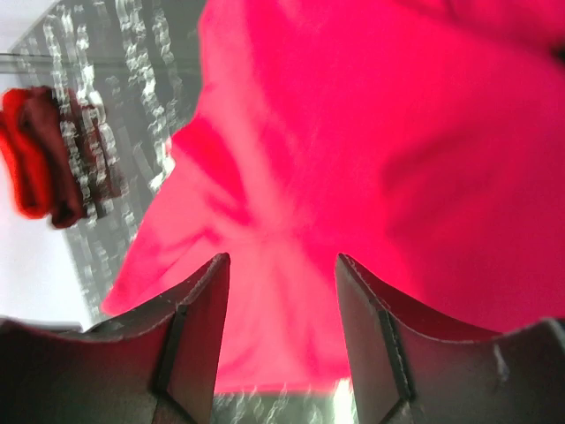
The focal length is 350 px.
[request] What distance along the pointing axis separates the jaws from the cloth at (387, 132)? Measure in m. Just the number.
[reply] 0.034
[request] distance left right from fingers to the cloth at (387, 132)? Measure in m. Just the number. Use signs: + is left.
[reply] -0.043
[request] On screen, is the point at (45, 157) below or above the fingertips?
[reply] above
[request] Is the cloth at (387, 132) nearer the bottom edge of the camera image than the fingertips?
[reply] no
